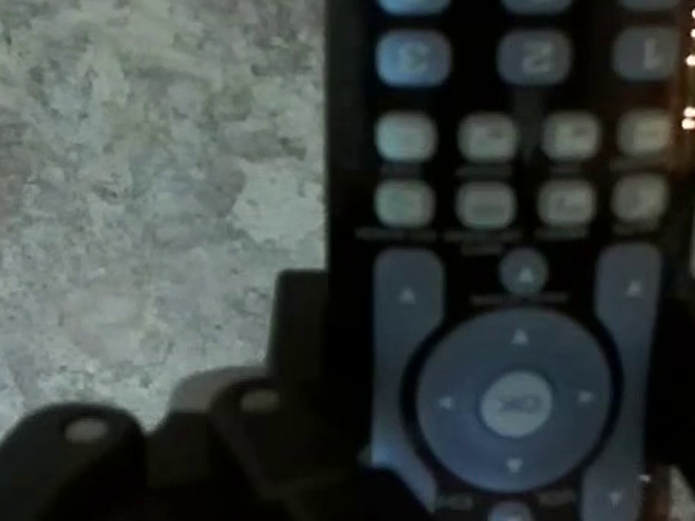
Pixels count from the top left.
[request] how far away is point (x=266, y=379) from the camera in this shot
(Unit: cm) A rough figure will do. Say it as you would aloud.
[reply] thirteen centimetres
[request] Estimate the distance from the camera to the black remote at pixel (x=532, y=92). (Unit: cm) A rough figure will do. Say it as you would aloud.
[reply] fourteen centimetres
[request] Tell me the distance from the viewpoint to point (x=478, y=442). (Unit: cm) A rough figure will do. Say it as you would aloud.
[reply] fifteen centimetres
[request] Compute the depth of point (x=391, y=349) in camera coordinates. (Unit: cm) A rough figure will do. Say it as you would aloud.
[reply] fifteen centimetres
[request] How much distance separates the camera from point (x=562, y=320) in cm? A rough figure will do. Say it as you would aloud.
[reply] fifteen centimetres
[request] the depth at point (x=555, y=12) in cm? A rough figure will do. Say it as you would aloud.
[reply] fourteen centimetres
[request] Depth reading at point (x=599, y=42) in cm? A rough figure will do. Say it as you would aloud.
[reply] fourteen centimetres
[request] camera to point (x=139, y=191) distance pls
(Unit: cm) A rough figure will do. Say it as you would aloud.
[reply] twenty-six centimetres
